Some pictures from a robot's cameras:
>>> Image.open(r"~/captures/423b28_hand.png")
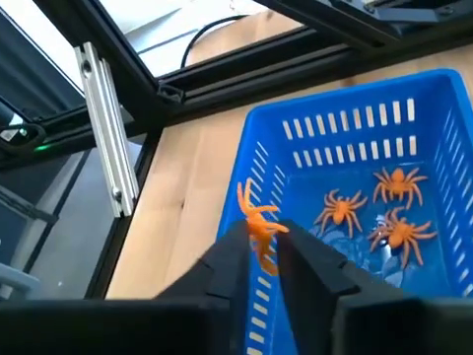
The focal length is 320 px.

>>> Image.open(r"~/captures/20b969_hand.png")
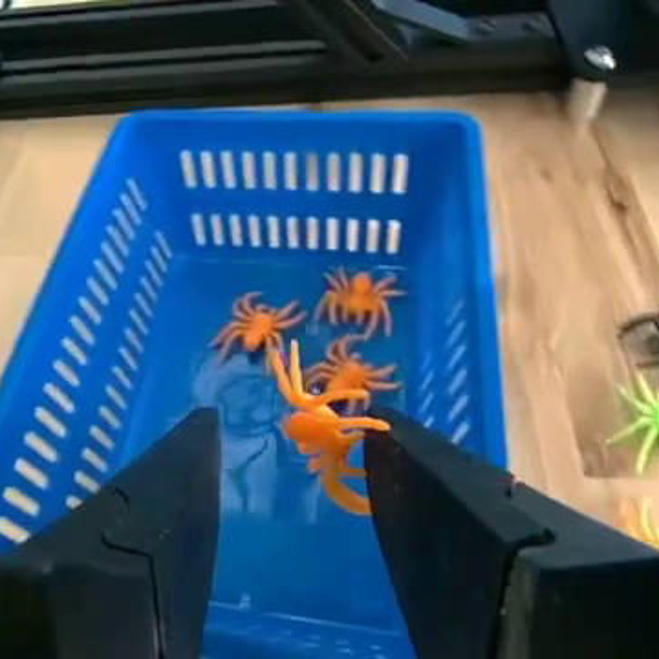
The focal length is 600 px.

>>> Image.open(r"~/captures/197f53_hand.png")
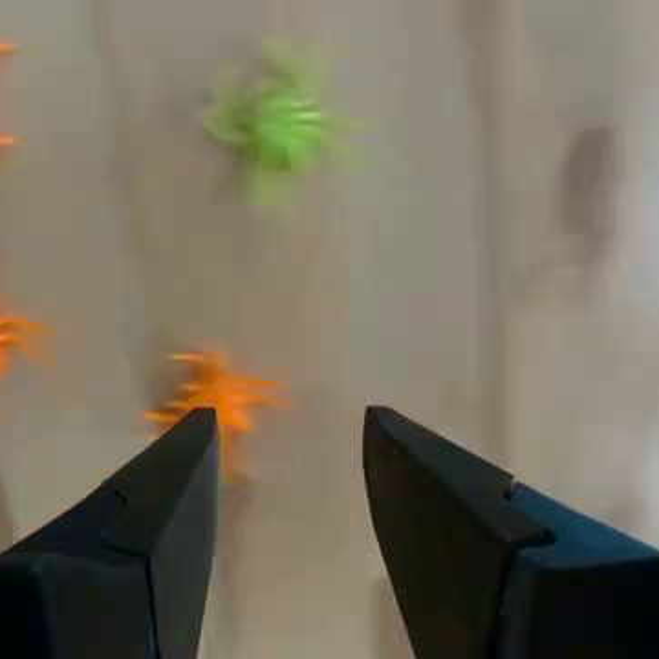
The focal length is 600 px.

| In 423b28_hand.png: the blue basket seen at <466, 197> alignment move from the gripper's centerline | Right by 3 inches, then up by 0 inches |
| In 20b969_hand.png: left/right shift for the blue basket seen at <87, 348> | Left by 2 inches |
